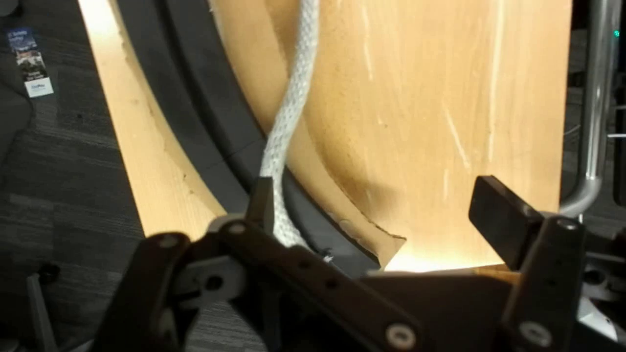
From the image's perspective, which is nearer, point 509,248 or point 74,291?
point 509,248

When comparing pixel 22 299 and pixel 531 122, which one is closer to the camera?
pixel 531 122

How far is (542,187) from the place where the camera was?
396mm

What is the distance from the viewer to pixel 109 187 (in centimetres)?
138.1

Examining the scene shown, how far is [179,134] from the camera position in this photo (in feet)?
1.04

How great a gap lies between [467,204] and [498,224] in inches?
10.95

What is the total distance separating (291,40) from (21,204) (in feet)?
5.09

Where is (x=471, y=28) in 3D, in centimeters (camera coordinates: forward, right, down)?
(36.0, 15.8, -15.0)

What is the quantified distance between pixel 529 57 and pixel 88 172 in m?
1.48

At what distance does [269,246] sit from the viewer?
101 millimetres

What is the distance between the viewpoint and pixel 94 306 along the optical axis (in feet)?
4.86

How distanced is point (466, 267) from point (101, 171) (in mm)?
1378

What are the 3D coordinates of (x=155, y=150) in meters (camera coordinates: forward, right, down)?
(0.386, -0.170, -0.029)

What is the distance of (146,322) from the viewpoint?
0.08 meters

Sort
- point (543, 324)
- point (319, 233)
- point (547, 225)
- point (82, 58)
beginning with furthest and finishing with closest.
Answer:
1. point (82, 58)
2. point (319, 233)
3. point (547, 225)
4. point (543, 324)

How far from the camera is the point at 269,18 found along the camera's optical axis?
33.0cm

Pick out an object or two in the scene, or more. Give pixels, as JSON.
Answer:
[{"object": "white rope", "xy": [293, 102]}]

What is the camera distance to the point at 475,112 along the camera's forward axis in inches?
14.86
